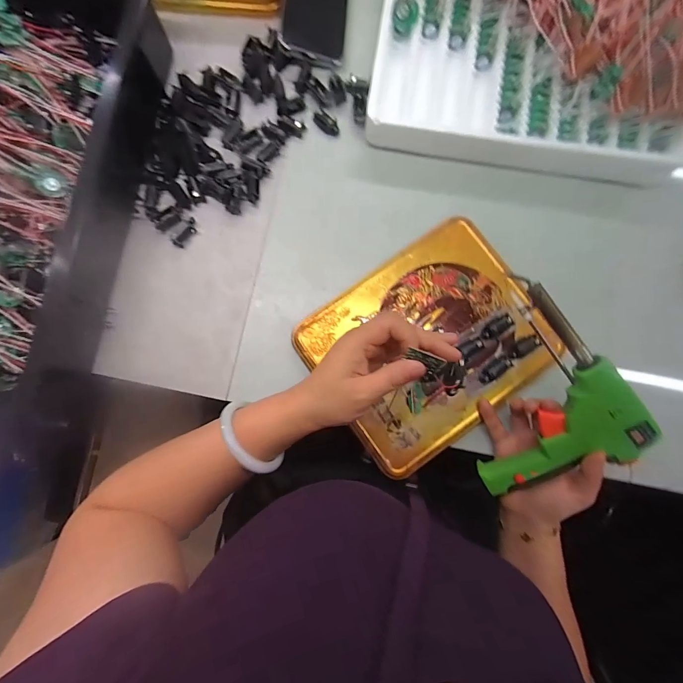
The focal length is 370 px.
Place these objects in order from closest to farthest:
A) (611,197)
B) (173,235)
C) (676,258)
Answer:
(173,235) → (676,258) → (611,197)

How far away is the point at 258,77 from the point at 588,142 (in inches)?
14.96

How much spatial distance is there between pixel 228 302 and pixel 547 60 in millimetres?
433

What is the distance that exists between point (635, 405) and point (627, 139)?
0.993 feet

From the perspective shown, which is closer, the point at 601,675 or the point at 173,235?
the point at 173,235

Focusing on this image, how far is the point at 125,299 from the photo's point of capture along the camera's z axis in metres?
0.404

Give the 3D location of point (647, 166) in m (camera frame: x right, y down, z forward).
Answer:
(0.357, -0.205, 0.431)

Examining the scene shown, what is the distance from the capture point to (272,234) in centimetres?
42.2

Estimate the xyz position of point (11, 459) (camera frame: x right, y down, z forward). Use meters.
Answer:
(-0.713, 0.254, 0.795)

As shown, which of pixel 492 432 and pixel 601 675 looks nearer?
pixel 492 432

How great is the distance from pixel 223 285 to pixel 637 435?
0.413 meters

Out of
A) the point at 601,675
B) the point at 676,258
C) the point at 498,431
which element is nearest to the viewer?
the point at 498,431

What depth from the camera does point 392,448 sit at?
1.230 ft

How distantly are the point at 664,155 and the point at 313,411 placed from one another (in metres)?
0.477

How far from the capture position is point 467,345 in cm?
38.8

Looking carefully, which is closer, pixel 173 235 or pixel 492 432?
pixel 492 432

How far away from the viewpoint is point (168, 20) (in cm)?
42.7

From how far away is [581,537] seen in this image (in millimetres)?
538

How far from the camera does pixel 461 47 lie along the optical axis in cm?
42.5

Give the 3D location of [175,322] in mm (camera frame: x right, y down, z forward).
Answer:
(-182, -21, 404)

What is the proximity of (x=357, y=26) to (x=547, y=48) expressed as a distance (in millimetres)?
224

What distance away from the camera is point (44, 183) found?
1.306ft

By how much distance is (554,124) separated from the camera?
1.327 feet
